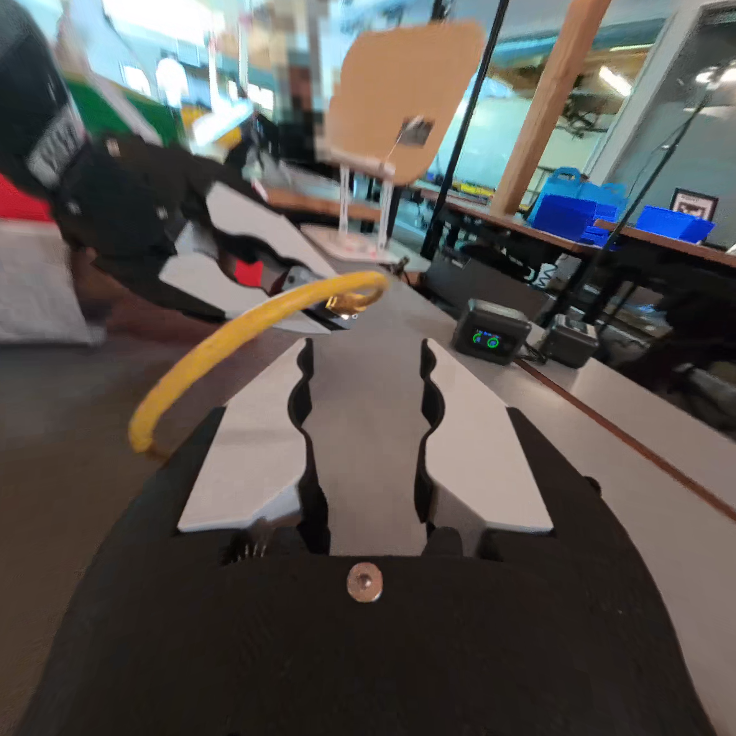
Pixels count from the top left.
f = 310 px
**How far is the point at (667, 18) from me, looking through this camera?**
The point at (667, 18) sits about 2.582 m away.

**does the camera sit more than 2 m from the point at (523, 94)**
Yes

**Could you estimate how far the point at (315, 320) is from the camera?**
Somewhere near 0.197 m.

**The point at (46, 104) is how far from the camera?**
Approximately 0.126 m.

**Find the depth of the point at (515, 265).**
It's 2.343 m away.

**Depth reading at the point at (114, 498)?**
Depth: 0.159 m.

